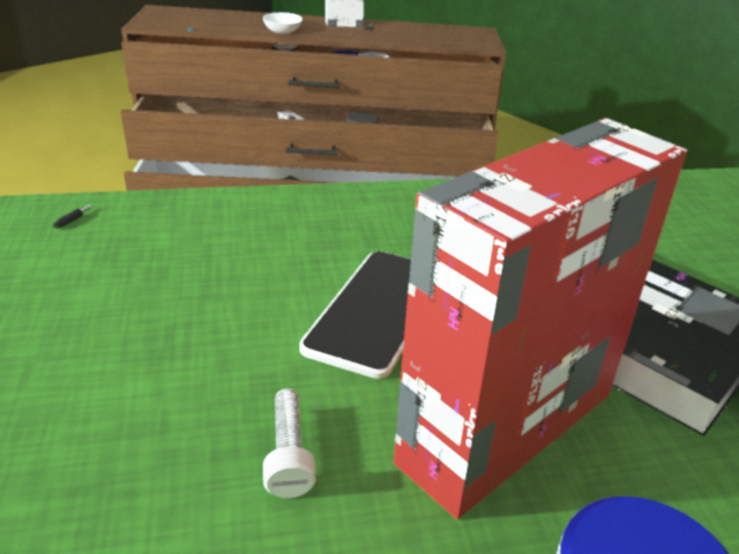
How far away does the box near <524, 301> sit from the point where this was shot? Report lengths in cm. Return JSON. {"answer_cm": 35.0}
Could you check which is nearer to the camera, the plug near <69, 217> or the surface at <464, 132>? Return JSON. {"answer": "plug near <69, 217>"}
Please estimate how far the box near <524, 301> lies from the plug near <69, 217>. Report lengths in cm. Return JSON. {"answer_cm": 48.5}
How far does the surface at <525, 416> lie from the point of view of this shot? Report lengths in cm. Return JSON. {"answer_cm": 42.2}
